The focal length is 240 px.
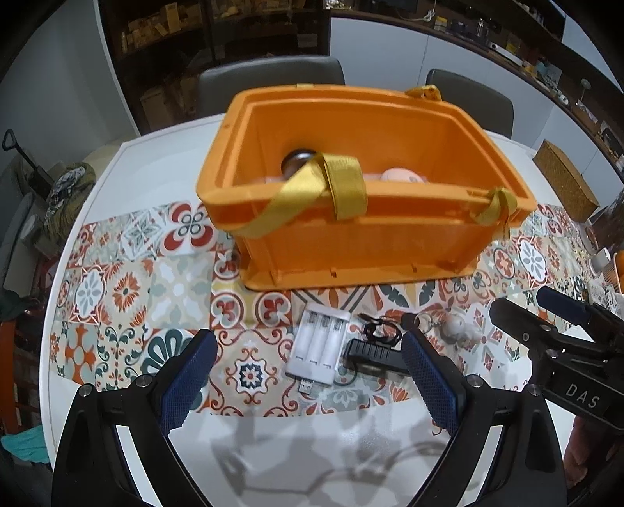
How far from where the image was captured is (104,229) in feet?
1.023

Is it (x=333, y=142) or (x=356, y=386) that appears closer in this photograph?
(x=356, y=386)

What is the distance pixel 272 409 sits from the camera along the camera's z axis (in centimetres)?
20.4

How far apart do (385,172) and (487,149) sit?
146 millimetres

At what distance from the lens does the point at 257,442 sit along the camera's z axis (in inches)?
7.32

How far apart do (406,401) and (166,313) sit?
11.29 inches

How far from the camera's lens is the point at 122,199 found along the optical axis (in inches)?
13.60

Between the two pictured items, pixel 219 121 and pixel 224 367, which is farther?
pixel 219 121

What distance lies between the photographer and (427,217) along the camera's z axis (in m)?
0.164

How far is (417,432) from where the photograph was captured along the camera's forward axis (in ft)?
0.614

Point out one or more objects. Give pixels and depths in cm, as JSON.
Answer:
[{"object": "crate", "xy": [363, 234], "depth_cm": 19.1}, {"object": "battery charger", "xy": [318, 343], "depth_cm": 23.0}, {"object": "runner", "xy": [129, 289], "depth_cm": 26.0}]

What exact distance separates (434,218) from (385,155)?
187mm

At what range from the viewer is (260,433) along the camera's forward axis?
0.191 m

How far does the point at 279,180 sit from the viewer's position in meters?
0.327

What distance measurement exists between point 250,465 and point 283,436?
50 millimetres

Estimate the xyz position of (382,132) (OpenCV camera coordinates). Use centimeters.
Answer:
(9.6, -17.5, 27.0)

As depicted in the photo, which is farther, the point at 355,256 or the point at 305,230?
the point at 355,256

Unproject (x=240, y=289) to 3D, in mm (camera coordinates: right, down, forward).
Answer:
(-78, 27, 264)
